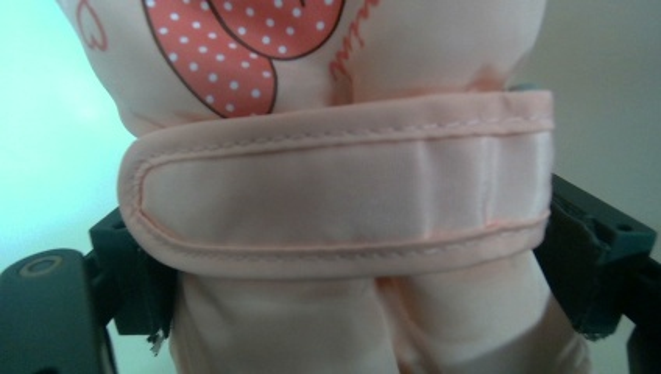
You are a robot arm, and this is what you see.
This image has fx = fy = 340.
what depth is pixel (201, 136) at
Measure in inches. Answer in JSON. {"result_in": 2.4}
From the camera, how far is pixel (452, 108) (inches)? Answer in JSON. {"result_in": 2.1}
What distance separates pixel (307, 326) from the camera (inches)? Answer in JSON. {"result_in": 2.5}
